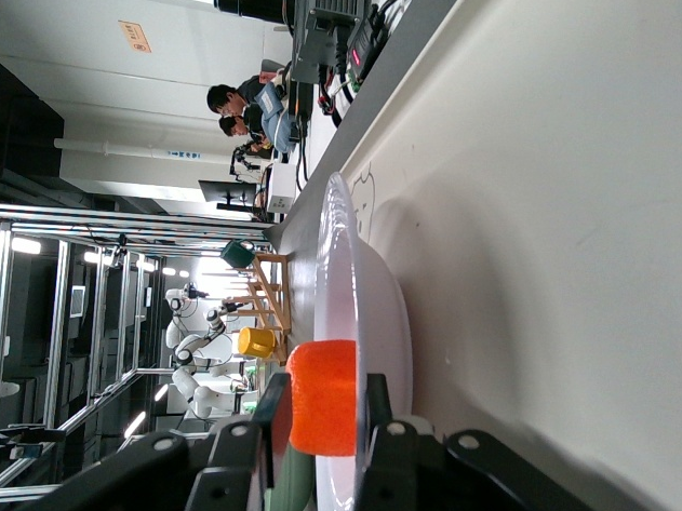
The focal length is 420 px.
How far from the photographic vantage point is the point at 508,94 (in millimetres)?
151

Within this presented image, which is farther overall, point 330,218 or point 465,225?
point 330,218

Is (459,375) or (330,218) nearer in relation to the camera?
(459,375)

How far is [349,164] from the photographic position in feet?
1.240

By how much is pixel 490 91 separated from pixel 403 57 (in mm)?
145

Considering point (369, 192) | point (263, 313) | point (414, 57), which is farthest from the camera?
point (263, 313)

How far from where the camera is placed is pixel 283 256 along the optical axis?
1152mm

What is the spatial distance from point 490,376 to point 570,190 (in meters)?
0.069

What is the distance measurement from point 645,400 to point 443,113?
15.6cm

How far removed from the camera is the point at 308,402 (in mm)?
216

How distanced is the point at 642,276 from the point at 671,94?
40 millimetres

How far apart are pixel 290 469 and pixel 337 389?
0.327 m

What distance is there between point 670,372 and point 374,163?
0.264 m

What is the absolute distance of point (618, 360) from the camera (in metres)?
0.096

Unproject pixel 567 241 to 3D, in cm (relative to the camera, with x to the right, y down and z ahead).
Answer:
(6.4, -0.4, 11.6)

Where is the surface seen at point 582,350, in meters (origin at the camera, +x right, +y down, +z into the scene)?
(0.063, 0.025, 0.107)

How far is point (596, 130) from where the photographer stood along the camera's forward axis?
4.32 inches

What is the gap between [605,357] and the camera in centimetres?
10.0

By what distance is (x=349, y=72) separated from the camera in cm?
44.0

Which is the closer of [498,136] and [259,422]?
[259,422]

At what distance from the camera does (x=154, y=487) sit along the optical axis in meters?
0.103

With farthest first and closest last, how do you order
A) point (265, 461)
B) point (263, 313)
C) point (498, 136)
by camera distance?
point (263, 313)
point (498, 136)
point (265, 461)

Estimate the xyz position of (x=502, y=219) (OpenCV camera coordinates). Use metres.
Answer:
(0.058, -0.013, 0.149)
